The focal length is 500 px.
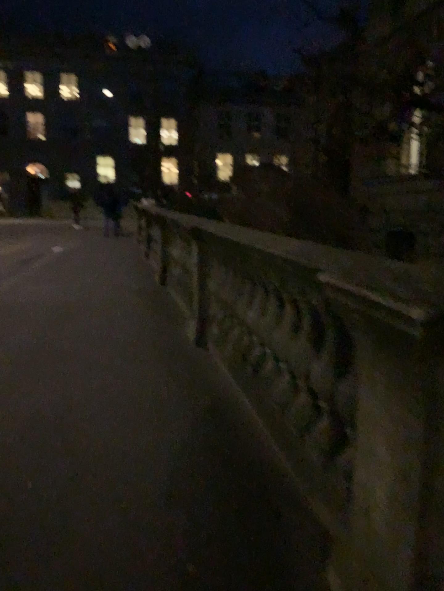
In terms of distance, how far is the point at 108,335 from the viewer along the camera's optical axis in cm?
481

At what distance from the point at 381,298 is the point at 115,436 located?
2.00 meters

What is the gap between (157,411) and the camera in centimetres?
310

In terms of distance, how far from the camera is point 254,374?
3.16 metres

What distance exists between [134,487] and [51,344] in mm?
2574

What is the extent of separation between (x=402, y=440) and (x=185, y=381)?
2424mm

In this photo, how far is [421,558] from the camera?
4.10 feet

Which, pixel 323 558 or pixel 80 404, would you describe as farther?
pixel 80 404

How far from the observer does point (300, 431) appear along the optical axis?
2.38 meters

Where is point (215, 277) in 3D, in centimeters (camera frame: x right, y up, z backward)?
(-5, 10, -414)

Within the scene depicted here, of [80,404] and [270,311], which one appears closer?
[270,311]

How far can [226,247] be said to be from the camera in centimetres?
360

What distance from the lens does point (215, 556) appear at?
1.82 m

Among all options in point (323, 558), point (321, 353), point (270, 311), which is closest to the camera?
point (323, 558)

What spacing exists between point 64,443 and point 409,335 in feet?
7.02

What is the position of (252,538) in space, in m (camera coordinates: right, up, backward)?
(0.12, -0.97, -1.93)

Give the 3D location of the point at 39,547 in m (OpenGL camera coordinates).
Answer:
(-0.69, -0.99, -1.90)

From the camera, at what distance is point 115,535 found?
1.95m

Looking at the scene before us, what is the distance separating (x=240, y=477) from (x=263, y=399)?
64 centimetres

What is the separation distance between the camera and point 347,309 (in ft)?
5.60

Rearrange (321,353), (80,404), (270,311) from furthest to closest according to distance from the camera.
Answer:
(80,404), (270,311), (321,353)

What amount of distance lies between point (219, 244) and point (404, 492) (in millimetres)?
2693
